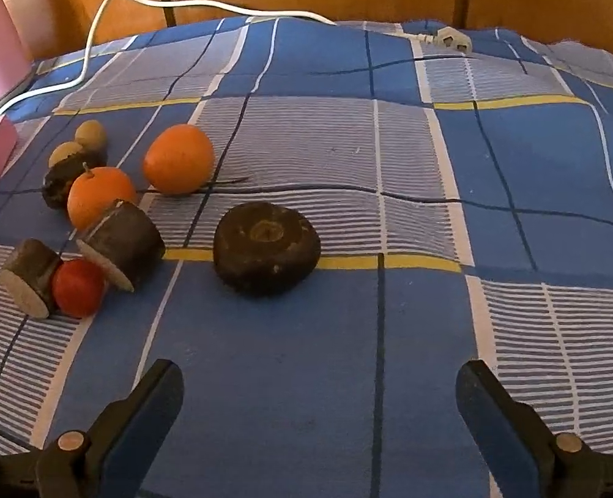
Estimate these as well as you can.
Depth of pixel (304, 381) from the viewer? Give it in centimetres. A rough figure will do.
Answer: 13
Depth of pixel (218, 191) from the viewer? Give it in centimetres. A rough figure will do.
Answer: 20
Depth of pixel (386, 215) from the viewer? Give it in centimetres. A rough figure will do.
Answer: 18
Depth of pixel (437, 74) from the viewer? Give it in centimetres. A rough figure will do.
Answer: 26
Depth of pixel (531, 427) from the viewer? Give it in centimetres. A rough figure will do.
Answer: 7
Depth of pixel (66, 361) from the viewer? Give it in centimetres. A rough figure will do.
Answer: 14
